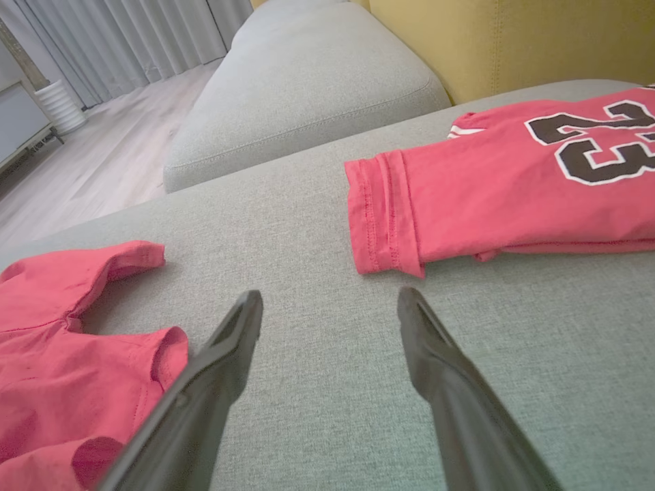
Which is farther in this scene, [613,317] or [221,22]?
[221,22]

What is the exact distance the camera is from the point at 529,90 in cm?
42.2

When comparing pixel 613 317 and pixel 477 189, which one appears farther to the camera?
pixel 477 189

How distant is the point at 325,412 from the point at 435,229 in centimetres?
12.8

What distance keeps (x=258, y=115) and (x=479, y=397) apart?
0.651 m

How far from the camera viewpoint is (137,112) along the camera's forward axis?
9.044 feet

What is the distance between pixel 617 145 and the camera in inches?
8.60

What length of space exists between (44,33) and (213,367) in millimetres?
4549

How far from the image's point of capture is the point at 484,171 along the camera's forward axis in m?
0.241

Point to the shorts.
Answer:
(24, 341)

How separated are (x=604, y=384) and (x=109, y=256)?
0.332m

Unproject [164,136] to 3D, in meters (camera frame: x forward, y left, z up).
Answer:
(2.011, 0.956, 0.641)

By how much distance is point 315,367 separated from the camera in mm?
191

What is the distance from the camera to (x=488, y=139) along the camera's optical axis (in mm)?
272

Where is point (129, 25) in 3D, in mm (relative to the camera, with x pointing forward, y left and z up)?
(3226, 1855, 2066)

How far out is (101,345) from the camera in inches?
8.38

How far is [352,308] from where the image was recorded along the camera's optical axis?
0.698 feet

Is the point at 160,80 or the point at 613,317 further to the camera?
the point at 160,80
